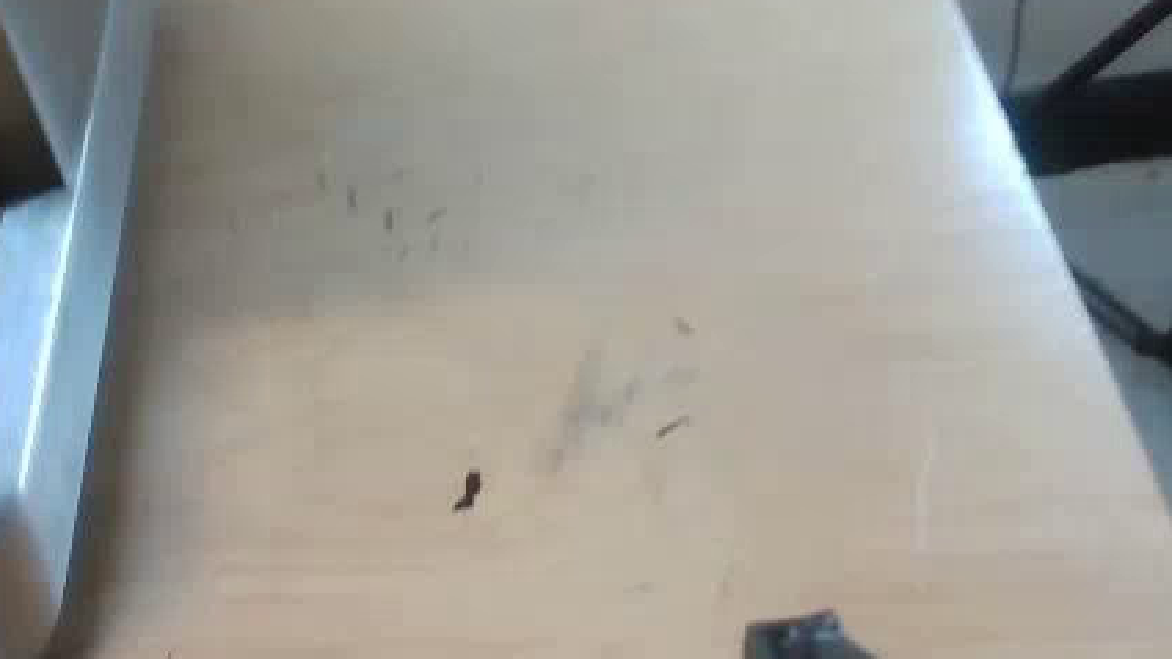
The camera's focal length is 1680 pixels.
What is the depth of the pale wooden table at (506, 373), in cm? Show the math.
Actual size ~ 25.9 cm
Edge pixels: (120, 394), (1089, 343)
Size in the image = sqrt((1089 - 120)**2 + (394 - 343)**2) = 970 px
Distance = focal length * actual size / size in the image = 1680 * 25.9 / 970 = 44.9 cm
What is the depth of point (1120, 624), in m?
0.38
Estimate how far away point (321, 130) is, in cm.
54.4
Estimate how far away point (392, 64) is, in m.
0.56
